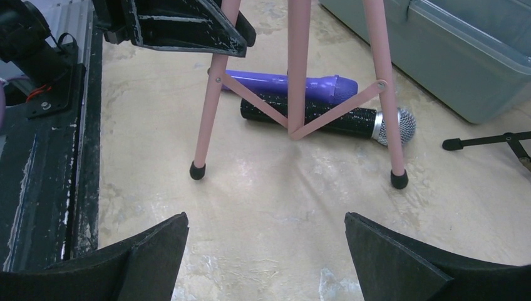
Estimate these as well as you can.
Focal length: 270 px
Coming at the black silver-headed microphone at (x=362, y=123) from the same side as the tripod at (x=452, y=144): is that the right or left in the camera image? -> Right.
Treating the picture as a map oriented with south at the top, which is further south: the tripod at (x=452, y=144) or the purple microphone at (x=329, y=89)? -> The purple microphone.
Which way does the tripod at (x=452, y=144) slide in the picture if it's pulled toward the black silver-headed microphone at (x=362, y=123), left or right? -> Left.
